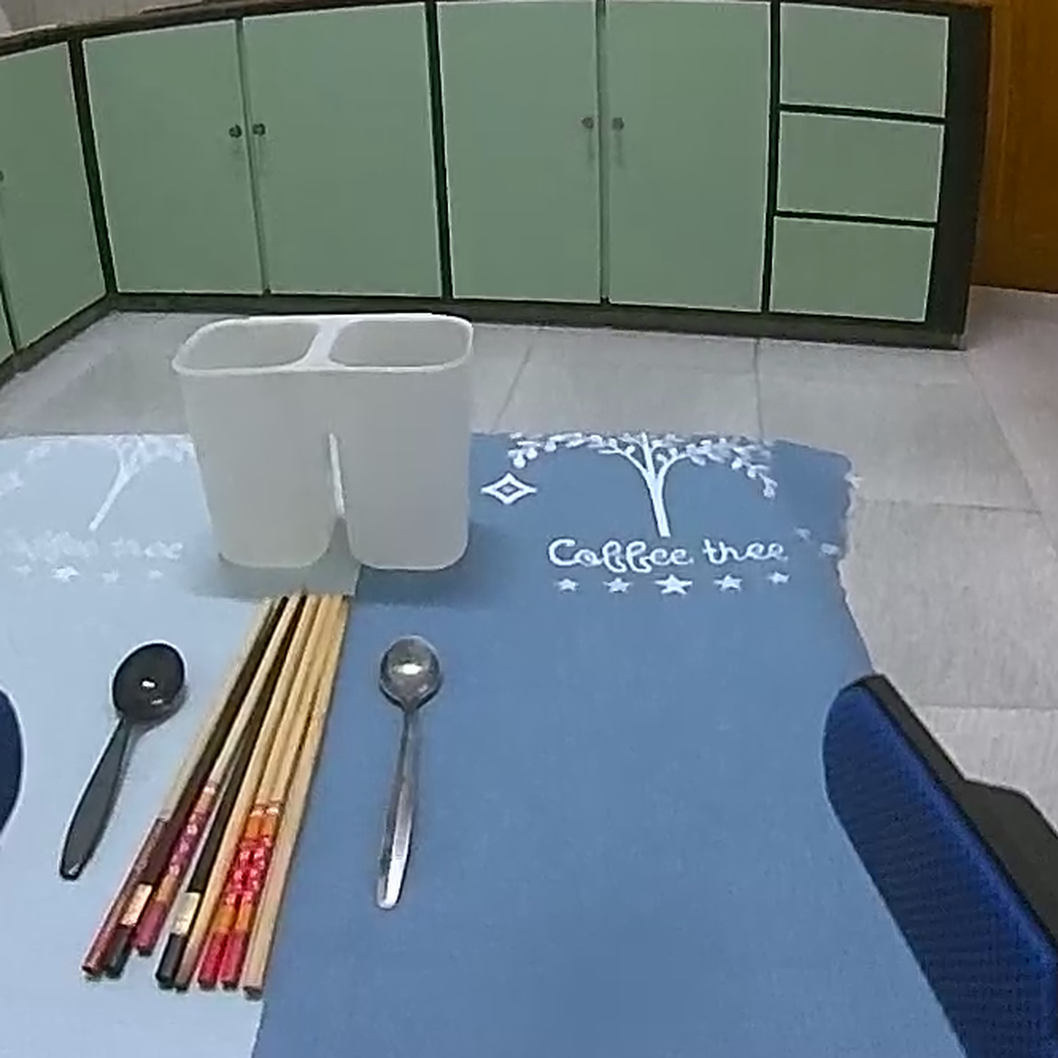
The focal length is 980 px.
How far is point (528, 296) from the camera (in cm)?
223.0
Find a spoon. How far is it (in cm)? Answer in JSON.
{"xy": [151, 674], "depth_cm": 44.0}
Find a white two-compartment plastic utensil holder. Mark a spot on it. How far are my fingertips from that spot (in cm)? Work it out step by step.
Where the fingertips would meet: pixel (433, 687), depth ≈ 12.9 cm
White two-compartment plastic utensil holder: pixel (283, 394), depth ≈ 48.2 cm
Ahead = object depth - fingertip depth = 48.2 - 12.9 = 35.3 cm
Right of the fingertips ≈ -7.2 cm
Down from the fingertips ≈ -4.9 cm
Straight-line distance = sqrt(ahead^2 + right^2 + down^2) = sqrt(35.3^2 + (-7.2)^2 + (-4.9)^2) = 36.4 cm
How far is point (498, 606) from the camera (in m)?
0.494
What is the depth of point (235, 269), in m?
2.411
